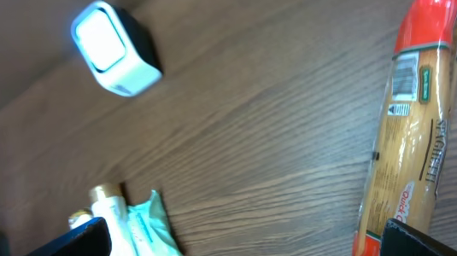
Seen from the camera, the barcode label near (x=406, y=70) lies at a depth of 0.26 m.
A ruler laid along the barcode label near (x=406, y=70) would read about 0.04 m.
